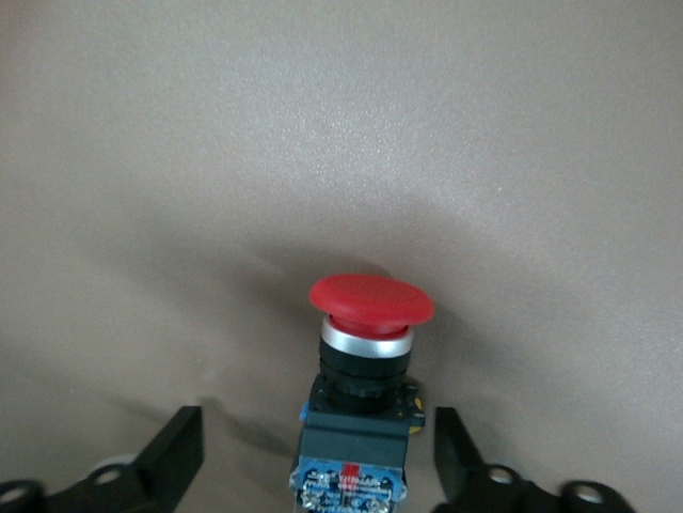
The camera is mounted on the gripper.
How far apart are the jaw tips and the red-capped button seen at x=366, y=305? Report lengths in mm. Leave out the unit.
67
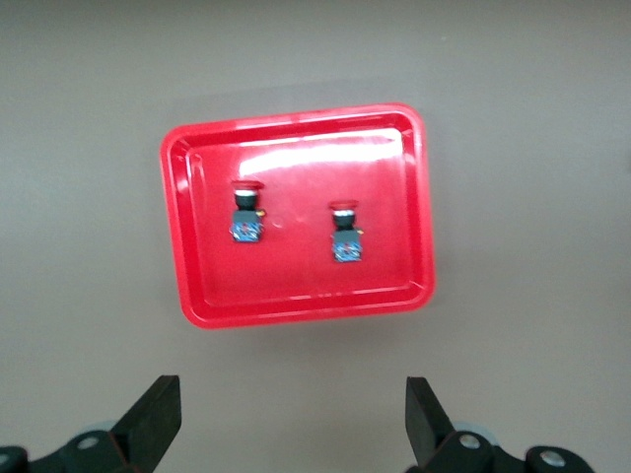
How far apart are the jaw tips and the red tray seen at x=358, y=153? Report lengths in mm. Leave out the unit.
385
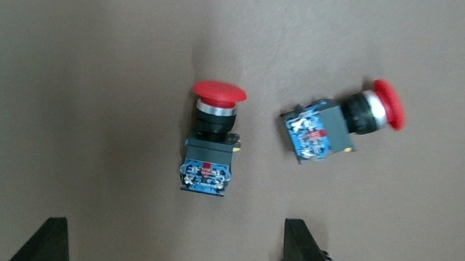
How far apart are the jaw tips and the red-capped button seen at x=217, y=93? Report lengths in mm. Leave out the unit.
101
